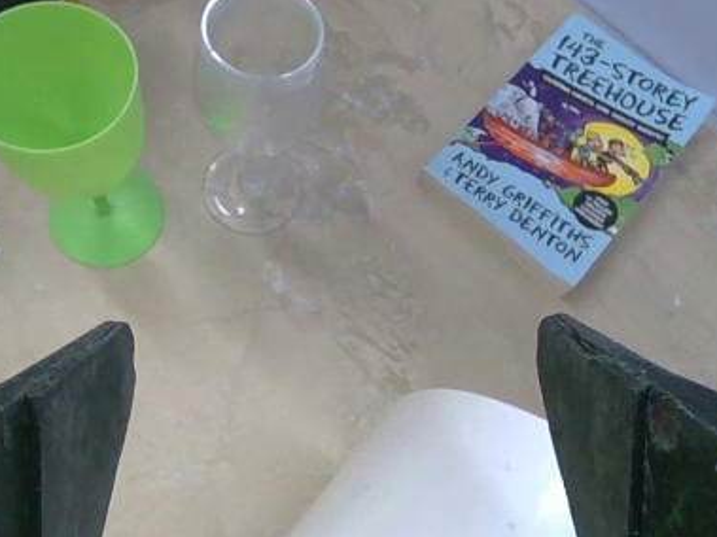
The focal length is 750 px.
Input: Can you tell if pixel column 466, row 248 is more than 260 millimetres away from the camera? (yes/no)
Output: yes
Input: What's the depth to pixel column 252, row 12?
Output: 361 millimetres
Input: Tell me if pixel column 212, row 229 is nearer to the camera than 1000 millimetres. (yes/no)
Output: yes
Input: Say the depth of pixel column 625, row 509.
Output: 106 millimetres
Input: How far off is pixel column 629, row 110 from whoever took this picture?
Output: 556 millimetres
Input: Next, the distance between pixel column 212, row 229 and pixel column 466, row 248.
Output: 175 millimetres
